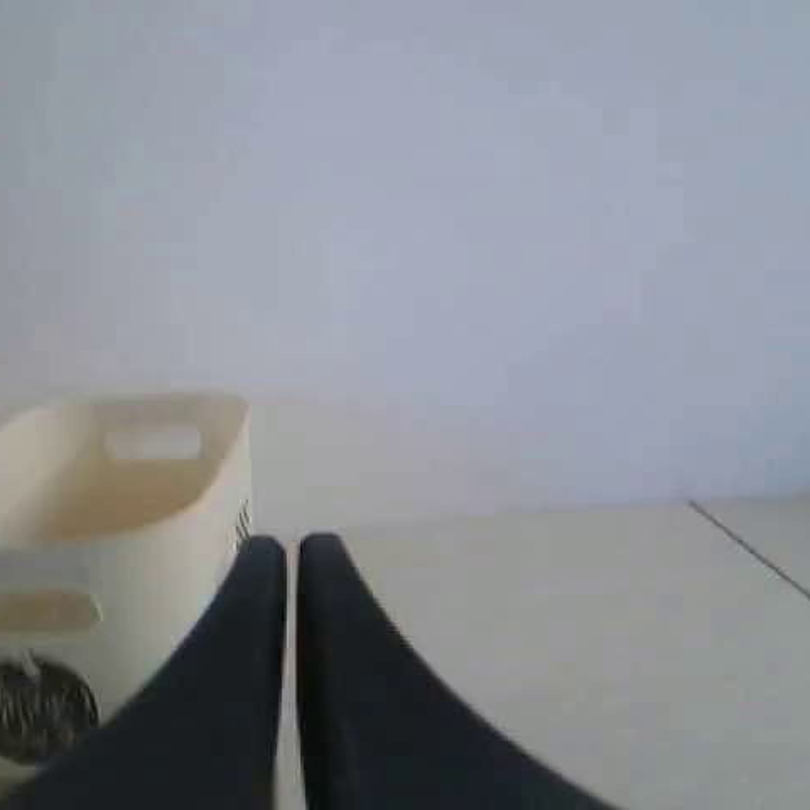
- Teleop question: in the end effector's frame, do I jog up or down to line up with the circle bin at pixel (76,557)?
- down
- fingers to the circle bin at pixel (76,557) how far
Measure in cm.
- 31.2 cm
